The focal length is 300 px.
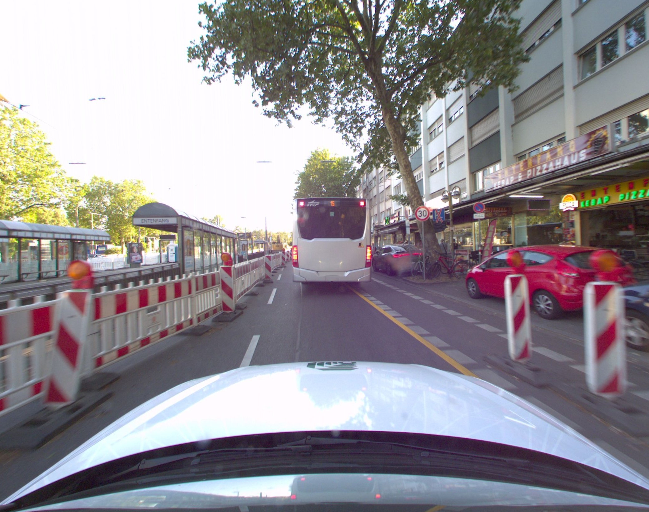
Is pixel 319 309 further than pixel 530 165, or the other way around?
pixel 530 165

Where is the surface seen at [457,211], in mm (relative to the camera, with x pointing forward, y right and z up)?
(18355, 8184, 2665)

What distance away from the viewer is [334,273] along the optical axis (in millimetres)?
9372

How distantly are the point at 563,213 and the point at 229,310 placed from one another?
13450 mm

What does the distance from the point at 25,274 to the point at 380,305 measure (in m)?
18.9

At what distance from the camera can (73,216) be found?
61173 millimetres

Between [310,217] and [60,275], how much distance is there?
18520 mm

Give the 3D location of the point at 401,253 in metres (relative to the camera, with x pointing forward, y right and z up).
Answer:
(14.89, 3.80, 0.13)

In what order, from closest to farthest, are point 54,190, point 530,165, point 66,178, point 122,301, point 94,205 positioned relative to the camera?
point 122,301, point 530,165, point 66,178, point 54,190, point 94,205

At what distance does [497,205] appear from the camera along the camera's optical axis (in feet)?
52.3

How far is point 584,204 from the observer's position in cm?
1124

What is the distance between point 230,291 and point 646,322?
701cm

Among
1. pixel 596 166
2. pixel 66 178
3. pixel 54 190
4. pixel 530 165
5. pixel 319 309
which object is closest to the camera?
pixel 319 309

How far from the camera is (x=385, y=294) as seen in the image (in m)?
9.71

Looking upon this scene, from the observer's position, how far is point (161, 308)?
15.7 ft

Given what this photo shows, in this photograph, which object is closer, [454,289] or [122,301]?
[122,301]

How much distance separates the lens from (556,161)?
33.1 feet

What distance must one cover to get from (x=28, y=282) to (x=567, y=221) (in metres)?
25.8

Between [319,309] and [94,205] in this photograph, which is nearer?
[319,309]

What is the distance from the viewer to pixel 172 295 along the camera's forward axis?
16.6ft

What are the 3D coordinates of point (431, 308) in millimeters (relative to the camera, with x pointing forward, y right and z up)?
(7457, 2636, -1271)

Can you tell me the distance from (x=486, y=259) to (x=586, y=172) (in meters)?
4.42

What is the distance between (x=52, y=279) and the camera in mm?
18127
